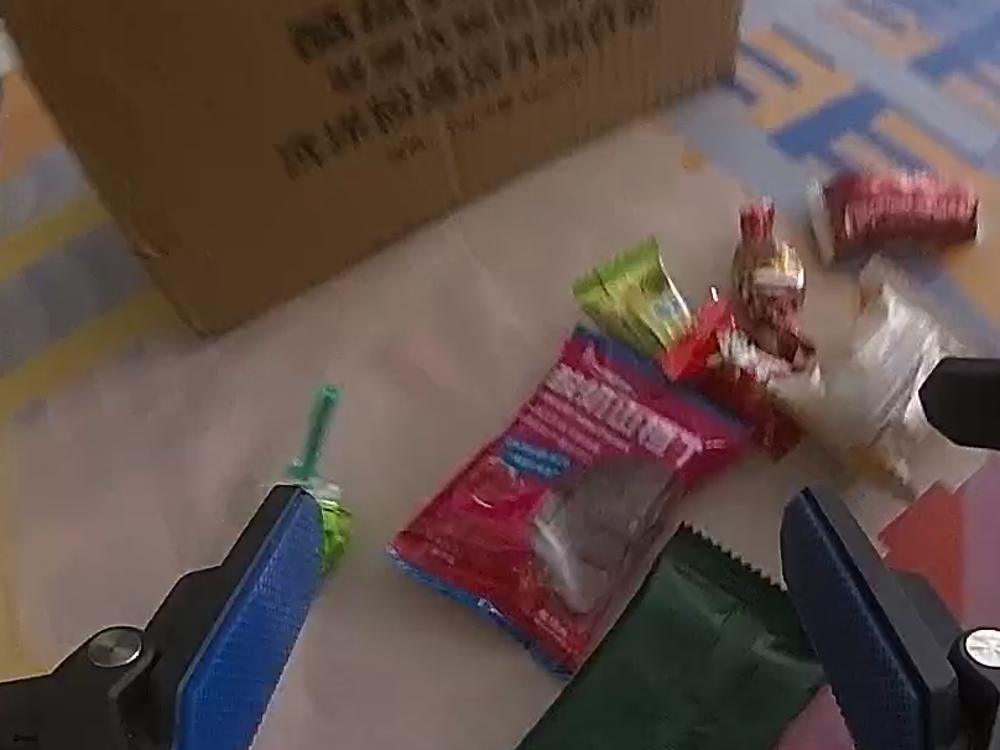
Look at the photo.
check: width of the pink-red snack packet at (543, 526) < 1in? no
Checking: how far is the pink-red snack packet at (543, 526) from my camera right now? approximately 16.9cm
